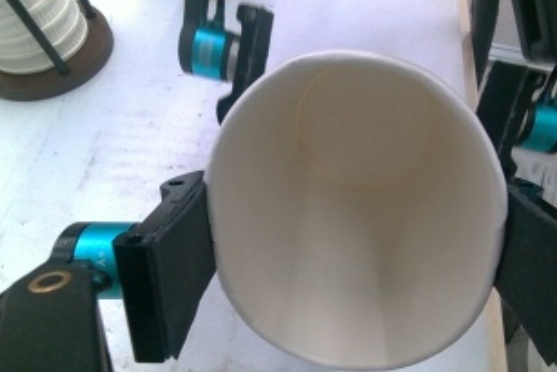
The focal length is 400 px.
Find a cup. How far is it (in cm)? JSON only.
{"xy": [356, 184], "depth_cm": 16.7}
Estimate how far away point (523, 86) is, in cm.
11.0
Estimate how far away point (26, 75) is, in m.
0.291
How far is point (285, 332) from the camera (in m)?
0.106
